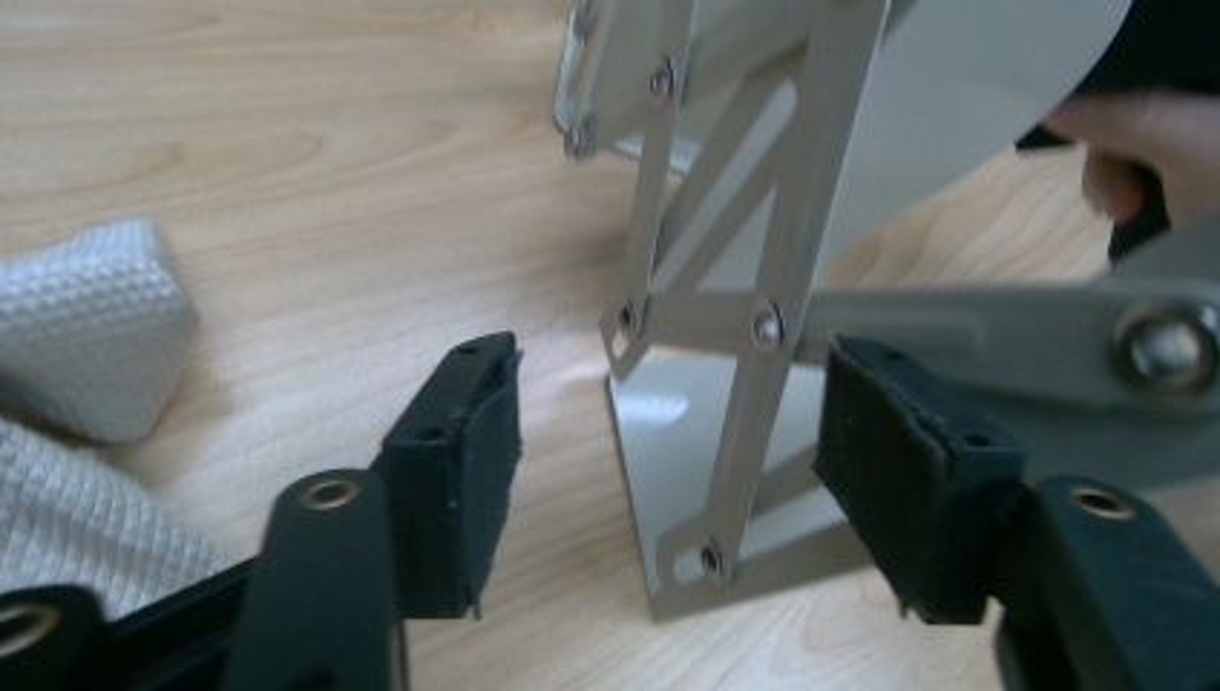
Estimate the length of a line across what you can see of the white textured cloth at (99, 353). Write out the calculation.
True span ≈ 5.3 cm
Edges: (99, 228), (99, 439)
Span in the image = 439 − 228 = 211 px
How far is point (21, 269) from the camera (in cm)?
11.8
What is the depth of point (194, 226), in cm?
18.8
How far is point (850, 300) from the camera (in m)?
0.10
